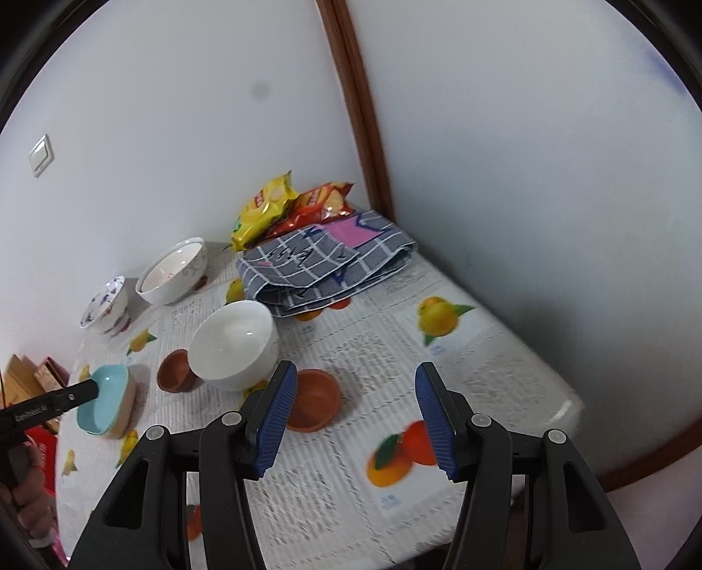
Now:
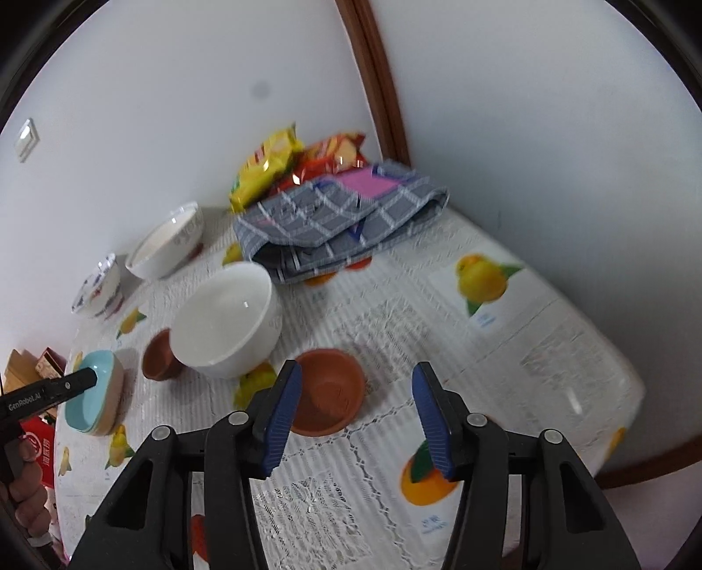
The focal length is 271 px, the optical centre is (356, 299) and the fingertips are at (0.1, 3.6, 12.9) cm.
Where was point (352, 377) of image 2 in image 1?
[332, 391]
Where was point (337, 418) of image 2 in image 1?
[319, 420]
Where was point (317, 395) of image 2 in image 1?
[304, 404]
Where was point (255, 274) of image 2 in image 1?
[257, 310]
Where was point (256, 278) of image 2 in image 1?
[258, 313]
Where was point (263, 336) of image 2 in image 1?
[264, 359]
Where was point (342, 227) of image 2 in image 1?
[328, 273]
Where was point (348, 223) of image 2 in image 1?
[332, 270]
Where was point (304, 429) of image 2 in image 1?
[294, 426]
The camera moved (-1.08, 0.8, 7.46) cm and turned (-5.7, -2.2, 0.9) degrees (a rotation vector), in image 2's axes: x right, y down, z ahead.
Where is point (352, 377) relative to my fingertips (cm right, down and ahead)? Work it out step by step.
Match in image 1: (332, 391)
Lens distortion: too large to triangulate
Estimated depth ≈ 19.6 cm
Right of the camera ≈ -0.2 cm
Down from the camera ≈ 5.8 cm
Offset = (right, down, depth) - fingertips = (-0.2, 5.8, 19.6) - (0.1, 3.6, 12.9) = (-0.3, 2.2, 6.7) cm
Between the fingers? no
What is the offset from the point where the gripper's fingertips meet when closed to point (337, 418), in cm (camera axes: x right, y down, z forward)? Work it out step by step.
Match in image 1: (319, 420)
Lens distortion: too large to triangulate
Estimated depth ≈ 19.1 cm
Right of the camera ≈ -1.4 cm
Down from the camera ≈ 9.0 cm
Offset = (right, down, depth) - fingertips = (-1.4, 9.0, 19.1) - (0.1, 3.6, 12.9) = (-1.5, 5.4, 6.2) cm
Between the fingers? no
